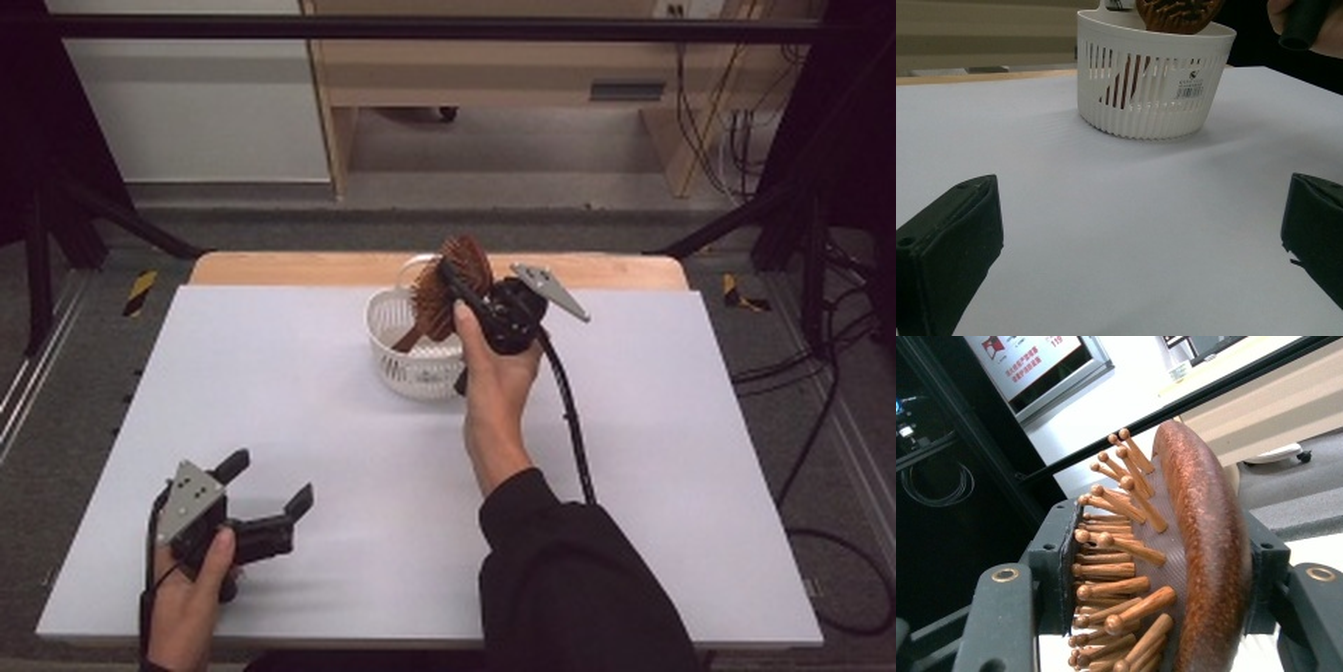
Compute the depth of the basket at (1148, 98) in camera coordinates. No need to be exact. 275 mm from the camera.
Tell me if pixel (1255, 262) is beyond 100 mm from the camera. Yes.
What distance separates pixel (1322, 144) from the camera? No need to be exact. 348 mm.
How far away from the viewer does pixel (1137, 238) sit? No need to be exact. About 194 mm from the camera.
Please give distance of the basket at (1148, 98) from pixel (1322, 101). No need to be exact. It's about 369 mm.
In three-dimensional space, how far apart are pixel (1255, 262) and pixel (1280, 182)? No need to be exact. They're about 110 mm apart.
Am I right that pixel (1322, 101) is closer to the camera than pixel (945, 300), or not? No.
